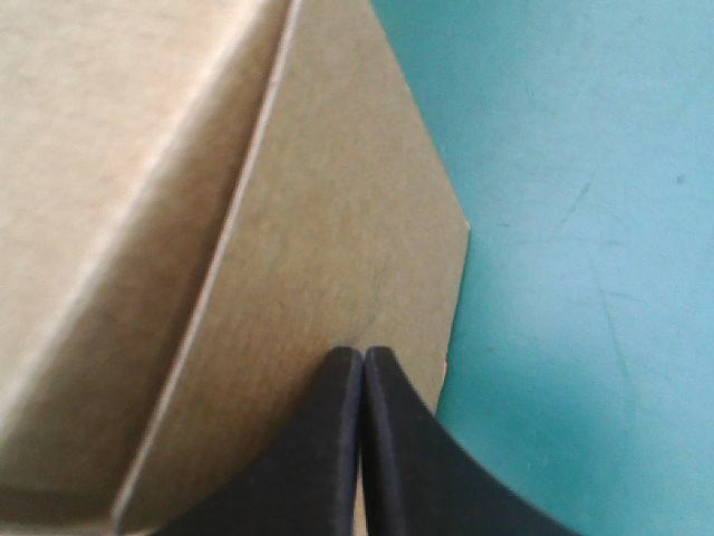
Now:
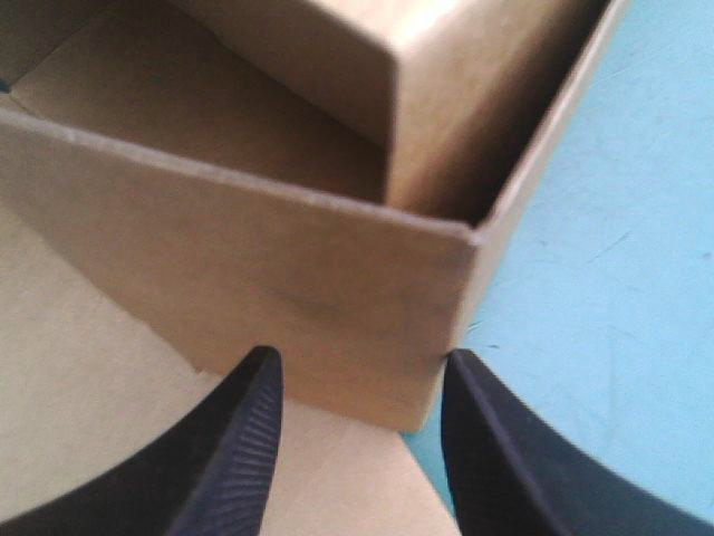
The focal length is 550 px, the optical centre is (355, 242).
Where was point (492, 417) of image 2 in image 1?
on the gripper
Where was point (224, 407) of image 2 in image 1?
on the gripper
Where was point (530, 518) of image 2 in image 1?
on the gripper
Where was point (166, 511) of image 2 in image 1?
on the gripper
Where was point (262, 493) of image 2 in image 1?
on the gripper
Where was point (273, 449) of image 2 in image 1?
on the gripper
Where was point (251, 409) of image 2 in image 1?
on the gripper
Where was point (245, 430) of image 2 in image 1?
on the gripper
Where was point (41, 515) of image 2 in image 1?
on the gripper
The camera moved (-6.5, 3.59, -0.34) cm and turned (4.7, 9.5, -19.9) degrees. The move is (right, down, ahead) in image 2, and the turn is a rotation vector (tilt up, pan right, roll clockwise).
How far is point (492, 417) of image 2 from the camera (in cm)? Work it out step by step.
Match in image 1: it moves with the camera, so can't triangulate
Estimated depth: about 9.0 cm
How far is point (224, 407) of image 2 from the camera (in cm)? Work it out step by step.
Match in image 1: it moves with the camera, so can't triangulate
Estimated depth: about 9.1 cm
